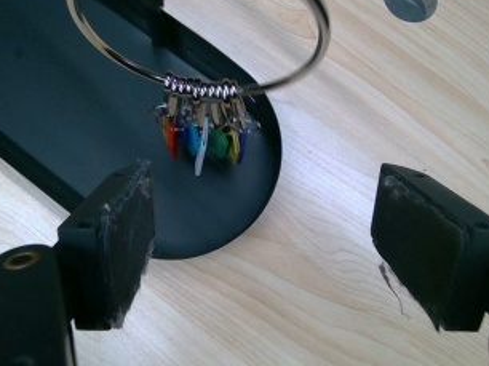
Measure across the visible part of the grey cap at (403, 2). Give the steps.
True span ~ 4.9 cm
Edges: (384, 2), (437, 2)
Apparent span = 437 - 384 = 53 px
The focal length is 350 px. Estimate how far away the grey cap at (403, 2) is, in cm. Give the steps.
Distance = focal length * true span / apparent span = 350 * 4.9 / 53 = 32.4 cm
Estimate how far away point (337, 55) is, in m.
0.296
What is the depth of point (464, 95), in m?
0.296
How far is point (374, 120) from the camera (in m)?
0.286
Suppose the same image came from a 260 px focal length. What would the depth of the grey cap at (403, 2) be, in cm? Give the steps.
Distance = focal length * true span / apparent span = 260 * 4.9 / 53 = 24.0 cm
